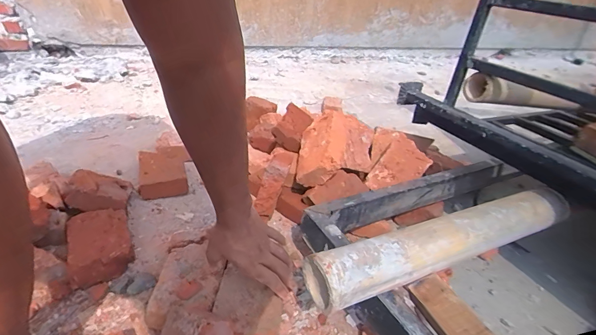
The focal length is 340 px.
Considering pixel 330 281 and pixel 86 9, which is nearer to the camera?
pixel 330 281

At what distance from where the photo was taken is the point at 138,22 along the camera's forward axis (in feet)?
0.875

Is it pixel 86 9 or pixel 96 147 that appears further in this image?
pixel 86 9

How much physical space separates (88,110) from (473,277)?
125.0cm

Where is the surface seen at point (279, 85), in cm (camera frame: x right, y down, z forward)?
(-8.2, -37.6, 157.0)

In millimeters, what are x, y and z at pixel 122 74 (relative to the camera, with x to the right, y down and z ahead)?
(-737, -390, 1443)

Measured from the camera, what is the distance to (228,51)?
29.4cm

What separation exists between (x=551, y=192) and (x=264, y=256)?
0.578 meters

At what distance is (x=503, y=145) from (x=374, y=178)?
27.4cm

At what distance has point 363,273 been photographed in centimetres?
44.0

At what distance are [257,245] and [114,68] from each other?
1.293 meters

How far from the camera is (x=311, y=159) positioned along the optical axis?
2.459 feet

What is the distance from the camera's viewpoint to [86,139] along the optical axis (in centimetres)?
103.1

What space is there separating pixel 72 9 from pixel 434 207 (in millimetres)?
1573

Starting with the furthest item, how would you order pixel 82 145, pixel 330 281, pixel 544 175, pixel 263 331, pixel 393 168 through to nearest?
pixel 82 145
pixel 393 168
pixel 544 175
pixel 263 331
pixel 330 281

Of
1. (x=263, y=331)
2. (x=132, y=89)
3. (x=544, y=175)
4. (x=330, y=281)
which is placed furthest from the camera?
(x=132, y=89)

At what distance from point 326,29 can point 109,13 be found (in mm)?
1061

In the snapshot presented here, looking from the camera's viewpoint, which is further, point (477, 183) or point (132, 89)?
point (132, 89)

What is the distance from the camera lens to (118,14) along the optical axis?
1.471 meters

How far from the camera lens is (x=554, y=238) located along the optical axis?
2.243ft

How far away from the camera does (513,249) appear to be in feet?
2.605

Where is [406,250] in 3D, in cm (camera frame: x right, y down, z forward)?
(15.1, 11.6, 47.9)

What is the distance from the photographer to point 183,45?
0.277 m
